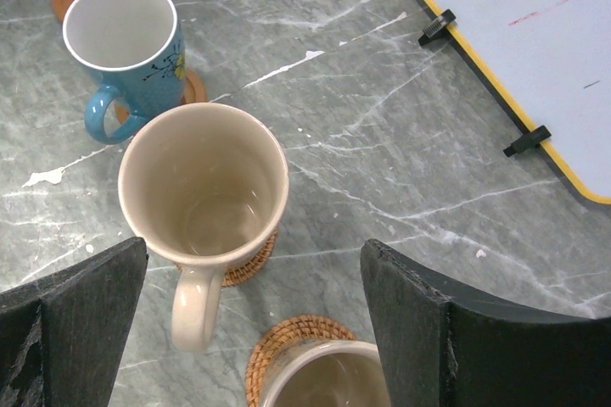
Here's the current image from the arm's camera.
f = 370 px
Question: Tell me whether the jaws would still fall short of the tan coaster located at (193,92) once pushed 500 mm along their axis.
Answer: No.

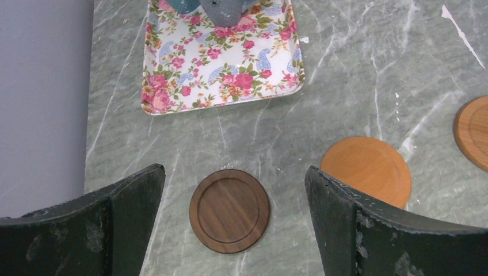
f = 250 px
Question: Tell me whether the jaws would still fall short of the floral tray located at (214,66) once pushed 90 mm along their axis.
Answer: Yes.

